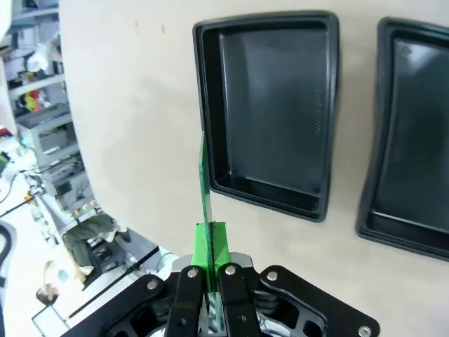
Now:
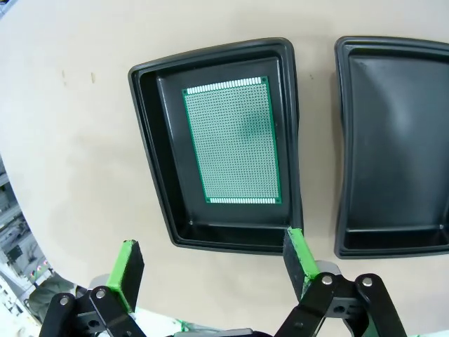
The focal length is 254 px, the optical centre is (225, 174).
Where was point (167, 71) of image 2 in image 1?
[228, 30]
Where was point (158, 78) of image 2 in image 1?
[220, 36]
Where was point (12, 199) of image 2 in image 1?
[71, 138]
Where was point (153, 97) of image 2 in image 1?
[213, 52]
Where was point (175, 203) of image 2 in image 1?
[218, 151]
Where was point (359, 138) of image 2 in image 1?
[397, 121]
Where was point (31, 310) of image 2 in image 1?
[68, 244]
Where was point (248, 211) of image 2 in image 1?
[284, 172]
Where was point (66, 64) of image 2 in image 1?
[139, 15]
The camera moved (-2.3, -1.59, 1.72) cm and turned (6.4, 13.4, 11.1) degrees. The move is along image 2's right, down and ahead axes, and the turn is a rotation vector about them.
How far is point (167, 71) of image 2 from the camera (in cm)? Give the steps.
In image 1: (228, 30)
Lens distortion: too large to triangulate
Depth ≈ 20.9 cm
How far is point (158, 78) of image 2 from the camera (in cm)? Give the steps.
In image 1: (220, 36)
Lens distortion: too large to triangulate
Depth ≈ 22.0 cm
